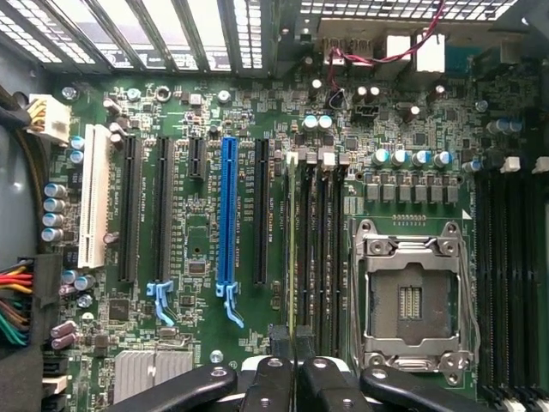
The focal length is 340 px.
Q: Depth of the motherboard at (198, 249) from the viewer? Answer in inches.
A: 8.4 inches
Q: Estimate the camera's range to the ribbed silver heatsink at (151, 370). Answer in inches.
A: 7.9 inches
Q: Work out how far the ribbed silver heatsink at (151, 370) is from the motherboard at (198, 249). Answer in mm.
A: 77 millimeters
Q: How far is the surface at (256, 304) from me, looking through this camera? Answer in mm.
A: 212 millimeters
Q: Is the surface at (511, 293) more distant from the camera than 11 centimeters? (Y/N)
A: Y
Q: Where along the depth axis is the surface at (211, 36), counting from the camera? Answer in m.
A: 0.179 meters
